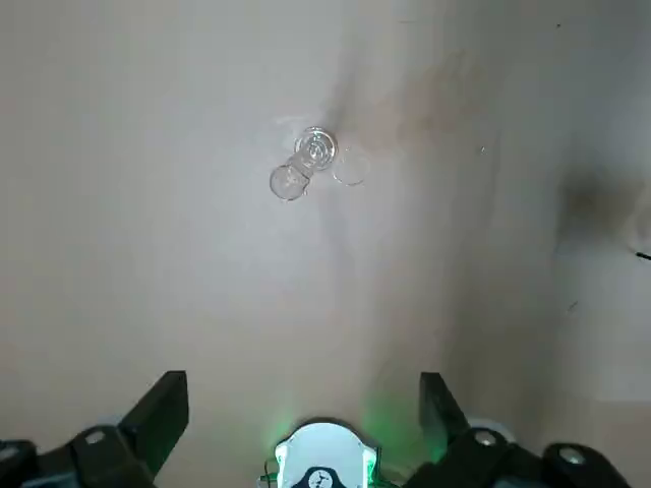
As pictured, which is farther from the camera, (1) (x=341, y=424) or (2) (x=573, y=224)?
(1) (x=341, y=424)

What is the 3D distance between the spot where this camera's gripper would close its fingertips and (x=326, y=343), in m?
0.517

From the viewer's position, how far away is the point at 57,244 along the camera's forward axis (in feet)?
2.067

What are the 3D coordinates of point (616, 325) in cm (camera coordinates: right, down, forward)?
(45.5, 12.0, 61.5)

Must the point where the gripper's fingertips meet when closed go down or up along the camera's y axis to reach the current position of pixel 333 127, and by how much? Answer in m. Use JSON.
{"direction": "up", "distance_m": 0.218}

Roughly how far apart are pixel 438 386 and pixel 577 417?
2.390ft

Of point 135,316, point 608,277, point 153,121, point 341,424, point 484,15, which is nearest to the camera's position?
point 484,15

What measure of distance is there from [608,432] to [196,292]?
752mm

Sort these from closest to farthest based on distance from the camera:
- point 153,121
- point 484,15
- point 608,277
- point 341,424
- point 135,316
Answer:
point 484,15, point 153,121, point 608,277, point 135,316, point 341,424

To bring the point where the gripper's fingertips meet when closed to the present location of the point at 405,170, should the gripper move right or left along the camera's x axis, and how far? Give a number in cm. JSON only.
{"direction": "right", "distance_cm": 11.7}

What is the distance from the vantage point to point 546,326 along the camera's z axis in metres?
0.624

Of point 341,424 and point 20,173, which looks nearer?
point 20,173

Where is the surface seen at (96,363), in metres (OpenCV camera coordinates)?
(-0.419, 0.207, 0.710)

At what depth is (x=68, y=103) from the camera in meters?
0.550

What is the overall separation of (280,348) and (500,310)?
1.195 ft

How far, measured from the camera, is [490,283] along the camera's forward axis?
604mm

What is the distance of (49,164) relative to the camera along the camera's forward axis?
22.97 inches

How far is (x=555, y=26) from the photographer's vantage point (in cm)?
47.9

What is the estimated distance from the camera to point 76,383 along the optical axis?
73.0 centimetres

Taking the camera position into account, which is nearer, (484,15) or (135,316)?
(484,15)

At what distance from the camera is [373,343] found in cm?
65.5

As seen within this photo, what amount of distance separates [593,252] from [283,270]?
46.4cm

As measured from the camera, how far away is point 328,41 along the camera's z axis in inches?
19.74

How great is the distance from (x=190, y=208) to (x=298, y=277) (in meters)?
0.194

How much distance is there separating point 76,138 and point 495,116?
589mm

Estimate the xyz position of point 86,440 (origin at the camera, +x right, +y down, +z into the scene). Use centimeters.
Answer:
(-5.8, 4.6, 9.5)

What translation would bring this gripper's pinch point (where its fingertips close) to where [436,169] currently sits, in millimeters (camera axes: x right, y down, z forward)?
(161, -163, 393)
